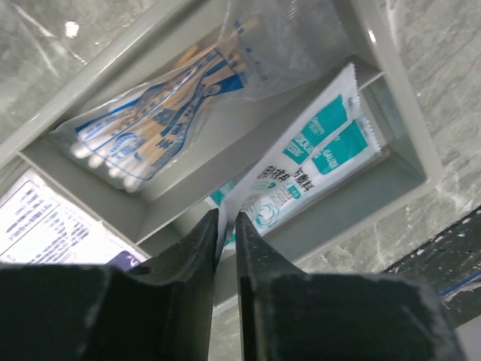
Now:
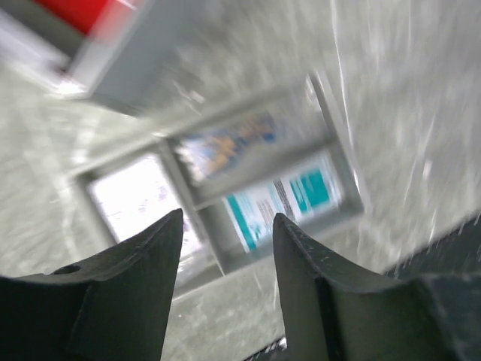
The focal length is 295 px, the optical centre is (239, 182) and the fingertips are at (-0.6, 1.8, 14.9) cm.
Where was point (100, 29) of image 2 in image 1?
out of view
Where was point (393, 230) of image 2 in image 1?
[466, 174]
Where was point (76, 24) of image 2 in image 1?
out of view
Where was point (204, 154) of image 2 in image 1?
[115, 152]
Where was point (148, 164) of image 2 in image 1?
[37, 190]
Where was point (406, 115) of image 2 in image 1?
out of view
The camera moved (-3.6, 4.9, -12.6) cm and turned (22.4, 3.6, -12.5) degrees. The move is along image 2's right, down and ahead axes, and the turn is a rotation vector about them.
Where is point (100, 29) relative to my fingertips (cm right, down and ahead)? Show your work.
Same point in image 1: out of view, so can't triangulate
Depth by eye: about 25.1 cm
Right of the camera: about -12.0 cm
Down from the camera: about -13.2 cm
Offset = (right, down, depth) - fingertips = (-12.0, -13.2, 25.1) - (-0.6, 1.8, 14.9) = (-11.4, -15.0, 10.2) cm
Between the fingers? no
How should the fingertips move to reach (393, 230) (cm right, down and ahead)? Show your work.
Same point in image 1: (466, 174)
Lens distortion: small
With the camera's turn undone = (466, 174) rotated by (-22.4, -3.6, 12.5) degrees = (442, 343)
Parallax in y = 343 - 230 = 113 px
Pixels from centre = 343 - 182 = 161 px
Depth = (focal length * move down - pixels from centre * move ahead) / parallax = (295 * 4.9 - 161 * (-12.6)) / 113 = (1445.5 - (-2028.6)) / 113 = 3474.1 / 113 = 30.7 cm
Right of the camera = (x - centre x) * depth / focal length = (393 - 239) * 30.7 / 295 = 16.0 cm
Down from the camera = (y - centre y) * depth / focal length = (230 - 182) * 30.7 / 295 = 5.0 cm
Offset = (right, down, depth) - fingertips = (16.0, 5.0, 30.7) - (-0.6, 1.8, 14.9) = (16.6, 3.2, 15.8) cm
Between the fingers? no
